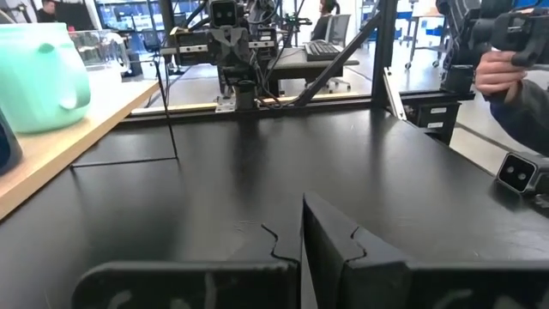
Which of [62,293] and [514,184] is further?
[514,184]

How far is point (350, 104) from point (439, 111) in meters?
0.278

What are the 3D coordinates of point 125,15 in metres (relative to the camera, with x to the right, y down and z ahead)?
(-2.287, -2.152, 4.159)

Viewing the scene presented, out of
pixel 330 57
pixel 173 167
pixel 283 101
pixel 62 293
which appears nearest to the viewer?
pixel 62 293

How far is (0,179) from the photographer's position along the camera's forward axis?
18.1 cm

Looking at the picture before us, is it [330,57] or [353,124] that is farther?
[330,57]

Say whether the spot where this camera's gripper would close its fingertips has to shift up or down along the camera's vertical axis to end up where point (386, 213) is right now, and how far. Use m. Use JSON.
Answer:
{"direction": "down", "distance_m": 0.054}

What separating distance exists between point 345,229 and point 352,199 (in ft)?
1.091

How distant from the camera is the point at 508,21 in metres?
0.403

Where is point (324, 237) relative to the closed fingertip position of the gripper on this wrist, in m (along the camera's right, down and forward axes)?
(0.002, 0.001, -0.039)

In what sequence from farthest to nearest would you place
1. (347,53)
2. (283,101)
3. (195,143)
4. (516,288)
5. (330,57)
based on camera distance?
(330,57) → (283,101) → (347,53) → (195,143) → (516,288)

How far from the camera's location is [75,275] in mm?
293

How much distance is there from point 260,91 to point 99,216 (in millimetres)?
519

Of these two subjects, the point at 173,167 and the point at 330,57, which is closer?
the point at 173,167

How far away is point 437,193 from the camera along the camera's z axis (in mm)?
391

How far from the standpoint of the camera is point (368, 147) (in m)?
0.541

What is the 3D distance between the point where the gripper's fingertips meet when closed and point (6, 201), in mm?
188

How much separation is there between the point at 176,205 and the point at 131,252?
0.305 feet

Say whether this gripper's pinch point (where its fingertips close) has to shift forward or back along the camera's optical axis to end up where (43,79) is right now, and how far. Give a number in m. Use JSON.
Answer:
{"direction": "forward", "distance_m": 0.131}

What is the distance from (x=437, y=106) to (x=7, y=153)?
0.921m

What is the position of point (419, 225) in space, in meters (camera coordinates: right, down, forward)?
(0.173, 0.083, 0.336)

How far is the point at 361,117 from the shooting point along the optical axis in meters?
0.698

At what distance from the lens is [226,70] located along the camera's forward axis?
70.4cm

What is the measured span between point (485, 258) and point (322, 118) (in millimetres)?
480

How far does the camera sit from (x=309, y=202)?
9.5 cm

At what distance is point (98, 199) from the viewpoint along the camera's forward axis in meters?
0.424

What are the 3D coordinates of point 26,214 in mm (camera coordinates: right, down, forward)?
(-365, 83, 400)
